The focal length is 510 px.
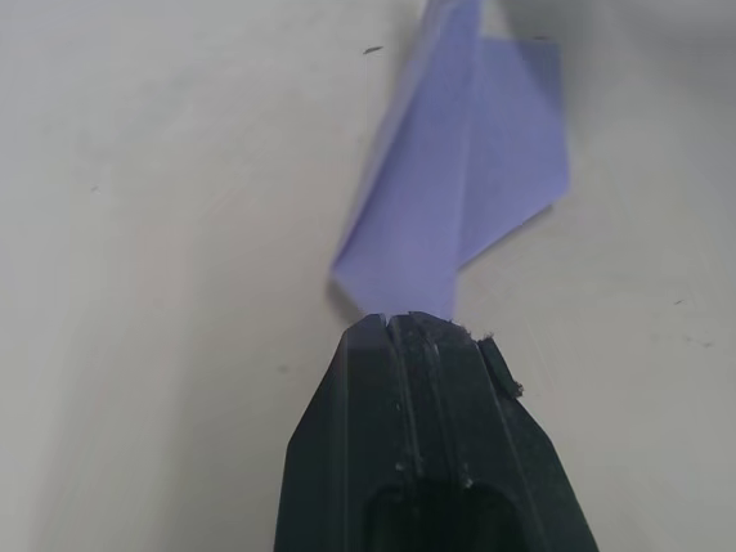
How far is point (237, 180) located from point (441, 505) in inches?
4.35

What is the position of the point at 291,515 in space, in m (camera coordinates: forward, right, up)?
(0.057, -0.009, -0.027)

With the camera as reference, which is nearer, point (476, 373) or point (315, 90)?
point (476, 373)

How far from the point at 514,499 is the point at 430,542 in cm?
1.1

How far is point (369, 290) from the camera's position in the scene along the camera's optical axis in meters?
0.112

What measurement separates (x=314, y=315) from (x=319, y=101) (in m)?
0.071

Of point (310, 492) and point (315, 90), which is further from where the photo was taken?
point (315, 90)

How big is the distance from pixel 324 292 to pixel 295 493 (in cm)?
6.8

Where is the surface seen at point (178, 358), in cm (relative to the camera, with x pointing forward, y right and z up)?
(12.0, -4.6, -2.0)

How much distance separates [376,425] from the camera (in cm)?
6.1

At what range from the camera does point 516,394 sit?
0.069 meters

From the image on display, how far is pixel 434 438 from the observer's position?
6.0cm

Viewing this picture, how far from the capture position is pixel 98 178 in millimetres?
144

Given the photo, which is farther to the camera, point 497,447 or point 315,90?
point 315,90

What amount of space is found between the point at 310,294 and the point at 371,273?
0.060ft

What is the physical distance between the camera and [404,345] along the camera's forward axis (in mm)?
73

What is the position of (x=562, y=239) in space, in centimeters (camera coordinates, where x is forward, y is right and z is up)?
(13.0, 5.0, 0.9)

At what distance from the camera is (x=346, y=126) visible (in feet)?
0.486

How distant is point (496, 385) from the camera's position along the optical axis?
69 mm

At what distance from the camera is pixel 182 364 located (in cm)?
11.9

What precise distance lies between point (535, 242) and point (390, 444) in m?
0.084
